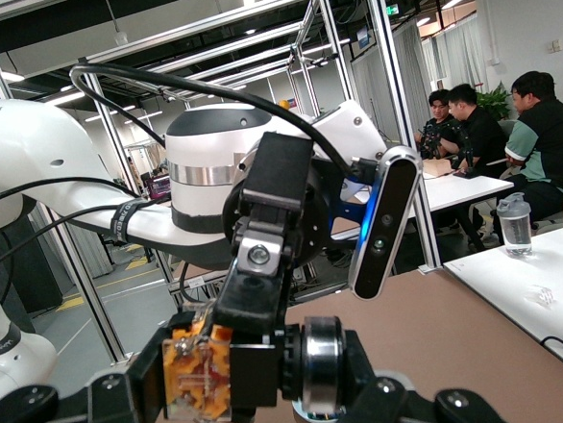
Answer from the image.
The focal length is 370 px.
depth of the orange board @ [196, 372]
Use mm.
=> 129 mm
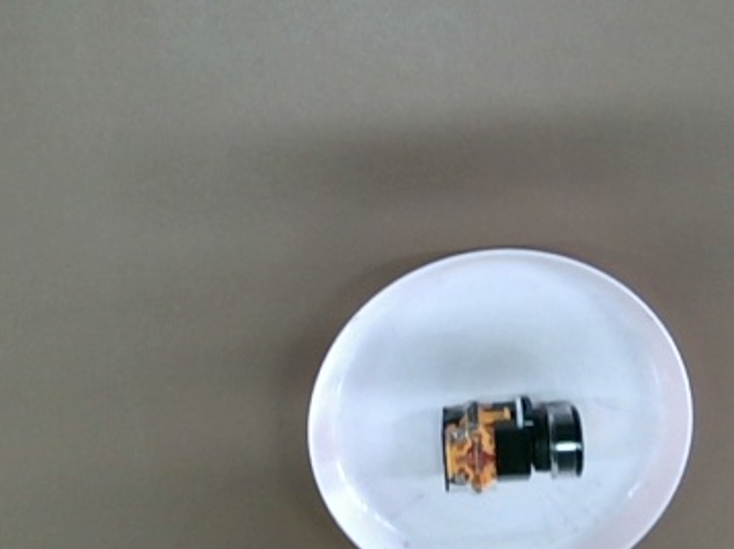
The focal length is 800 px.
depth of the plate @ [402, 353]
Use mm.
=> 384 mm
